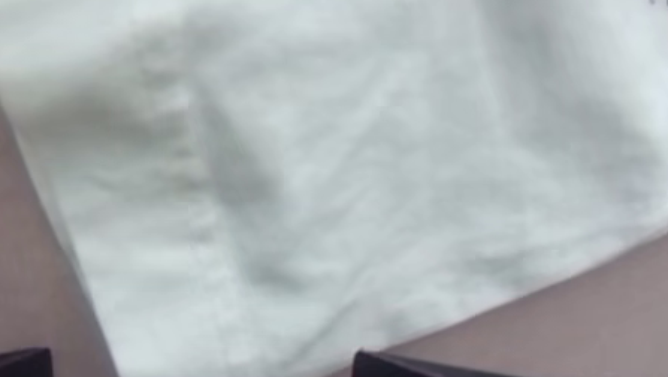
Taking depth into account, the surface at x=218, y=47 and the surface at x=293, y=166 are 2.8 centimeters apart.
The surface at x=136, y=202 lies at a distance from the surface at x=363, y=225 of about 4.9 centimeters.
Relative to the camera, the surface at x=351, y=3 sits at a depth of 9.1 centimeters.
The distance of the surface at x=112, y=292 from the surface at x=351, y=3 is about 7.5 centimeters.
